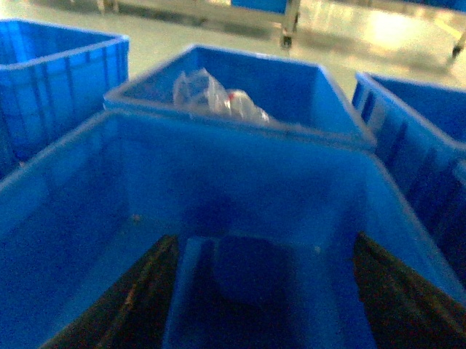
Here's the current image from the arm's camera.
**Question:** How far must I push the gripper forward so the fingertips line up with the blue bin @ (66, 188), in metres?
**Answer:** 0.155

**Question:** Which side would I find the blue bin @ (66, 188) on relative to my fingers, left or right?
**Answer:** left

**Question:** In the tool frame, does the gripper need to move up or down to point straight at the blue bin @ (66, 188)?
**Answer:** down

